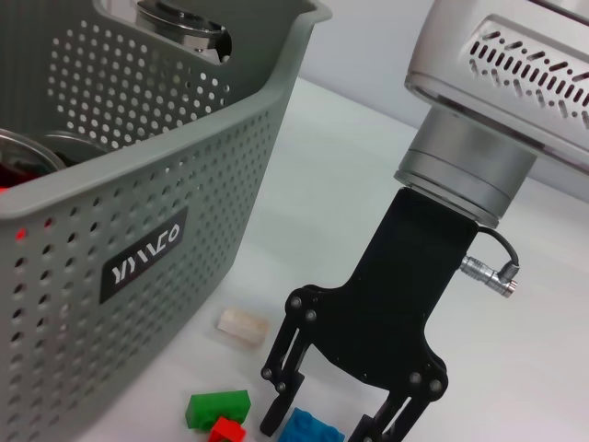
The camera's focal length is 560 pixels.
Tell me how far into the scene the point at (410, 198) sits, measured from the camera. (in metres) The point at (410, 198) appears at a camera distance of 0.257 metres.
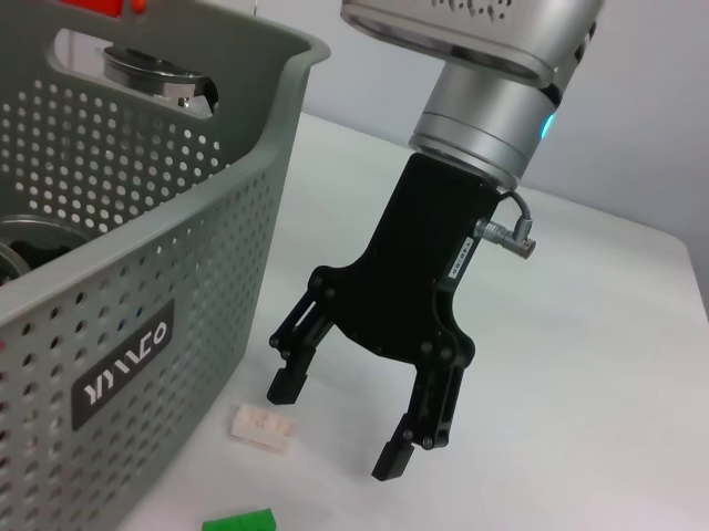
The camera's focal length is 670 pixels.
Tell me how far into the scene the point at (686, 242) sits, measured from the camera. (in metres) The point at (686, 242) appears at a camera distance of 0.802 metres.
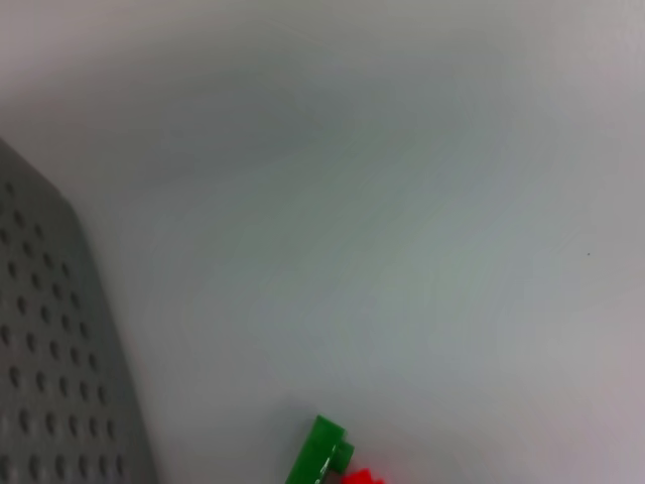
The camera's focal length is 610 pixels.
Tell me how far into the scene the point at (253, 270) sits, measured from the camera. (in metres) The point at (253, 270) appears at a camera distance of 0.218 metres.
